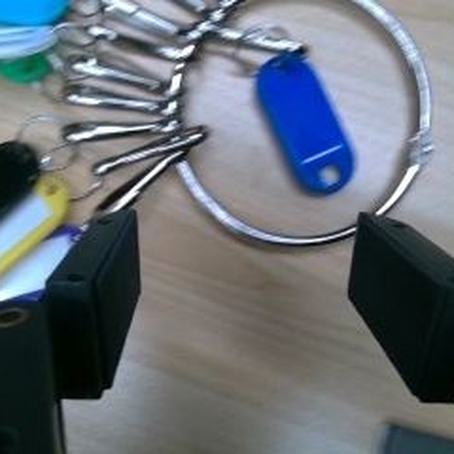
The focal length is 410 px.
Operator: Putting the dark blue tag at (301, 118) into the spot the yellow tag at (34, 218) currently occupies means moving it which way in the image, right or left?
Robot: left
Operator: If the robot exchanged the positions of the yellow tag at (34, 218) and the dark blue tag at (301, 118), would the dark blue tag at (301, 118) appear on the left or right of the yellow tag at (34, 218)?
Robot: left
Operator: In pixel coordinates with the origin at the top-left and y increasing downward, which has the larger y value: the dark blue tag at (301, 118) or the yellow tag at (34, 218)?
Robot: the yellow tag
